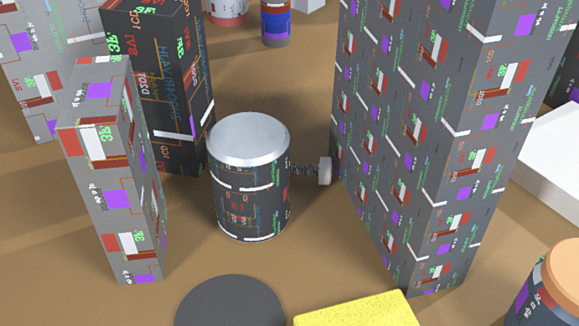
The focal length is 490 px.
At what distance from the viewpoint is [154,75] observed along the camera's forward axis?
0.470 metres

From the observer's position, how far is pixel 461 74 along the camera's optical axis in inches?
11.51

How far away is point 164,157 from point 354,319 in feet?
0.910

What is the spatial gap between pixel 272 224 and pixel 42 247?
226mm

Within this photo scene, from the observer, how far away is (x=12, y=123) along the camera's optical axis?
624mm

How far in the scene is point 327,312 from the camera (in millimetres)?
389

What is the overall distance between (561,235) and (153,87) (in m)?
0.431

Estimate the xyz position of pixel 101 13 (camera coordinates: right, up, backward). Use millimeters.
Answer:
(-164, 130, -437)

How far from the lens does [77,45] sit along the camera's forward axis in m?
0.543

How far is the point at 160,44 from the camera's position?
1.463 ft

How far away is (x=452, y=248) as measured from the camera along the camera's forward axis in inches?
15.81

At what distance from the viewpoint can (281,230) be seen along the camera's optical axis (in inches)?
19.21

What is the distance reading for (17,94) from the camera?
1.787 feet

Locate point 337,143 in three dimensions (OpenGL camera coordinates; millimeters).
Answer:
(52, 21, -539)

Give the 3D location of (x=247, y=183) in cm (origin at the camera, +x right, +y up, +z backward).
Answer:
(-3.6, -1.8, -42.5)
